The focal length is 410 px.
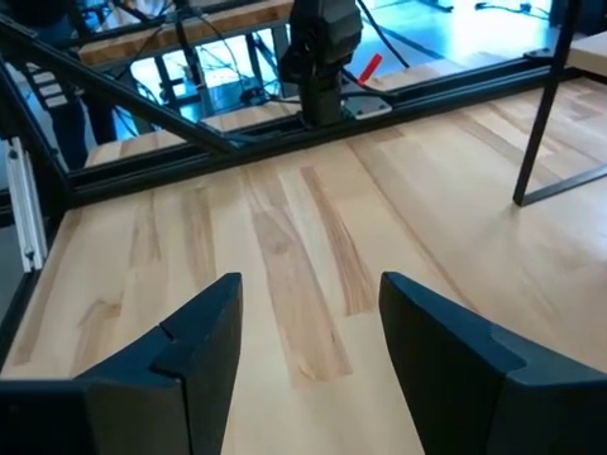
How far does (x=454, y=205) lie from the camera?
0.404 meters

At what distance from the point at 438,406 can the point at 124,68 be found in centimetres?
148.8

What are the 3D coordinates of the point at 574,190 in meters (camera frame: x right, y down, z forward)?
(0.254, -0.035, 0.393)

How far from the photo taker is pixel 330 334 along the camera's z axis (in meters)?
0.308

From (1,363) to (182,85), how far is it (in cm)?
255.8

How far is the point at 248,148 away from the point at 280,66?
0.368 ft

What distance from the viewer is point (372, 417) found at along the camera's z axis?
0.255 metres

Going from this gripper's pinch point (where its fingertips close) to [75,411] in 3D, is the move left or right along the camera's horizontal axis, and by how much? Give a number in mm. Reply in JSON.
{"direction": "left", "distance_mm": 24}

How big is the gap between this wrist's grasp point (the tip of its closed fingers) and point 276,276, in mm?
257

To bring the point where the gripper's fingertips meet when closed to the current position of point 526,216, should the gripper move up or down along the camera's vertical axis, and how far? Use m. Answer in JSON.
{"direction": "up", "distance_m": 0.027}

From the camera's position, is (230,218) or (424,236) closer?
(424,236)

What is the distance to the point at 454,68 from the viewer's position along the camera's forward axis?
660 millimetres

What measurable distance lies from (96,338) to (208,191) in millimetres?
216

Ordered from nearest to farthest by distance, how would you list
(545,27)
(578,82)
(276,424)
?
(276,424)
(578,82)
(545,27)

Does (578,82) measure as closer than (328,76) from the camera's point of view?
No

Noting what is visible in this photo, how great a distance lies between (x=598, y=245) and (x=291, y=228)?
0.261 m

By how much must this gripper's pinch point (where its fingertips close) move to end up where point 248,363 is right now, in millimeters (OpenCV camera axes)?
(-45, 82, 188)

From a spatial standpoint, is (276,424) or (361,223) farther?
(361,223)

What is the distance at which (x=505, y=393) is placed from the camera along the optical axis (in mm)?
62

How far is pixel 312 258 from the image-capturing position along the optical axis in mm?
374

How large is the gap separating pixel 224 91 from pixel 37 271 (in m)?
2.200

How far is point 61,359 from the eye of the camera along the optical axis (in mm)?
322

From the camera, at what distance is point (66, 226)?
0.476 m

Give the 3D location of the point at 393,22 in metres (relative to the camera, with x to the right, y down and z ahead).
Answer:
(0.813, -1.856, 3.704)

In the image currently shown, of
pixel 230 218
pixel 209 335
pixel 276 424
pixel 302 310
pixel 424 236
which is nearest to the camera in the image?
pixel 209 335

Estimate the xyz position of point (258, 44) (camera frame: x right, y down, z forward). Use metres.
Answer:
(-0.250, -1.012, 2.241)

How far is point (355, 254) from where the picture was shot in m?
0.371
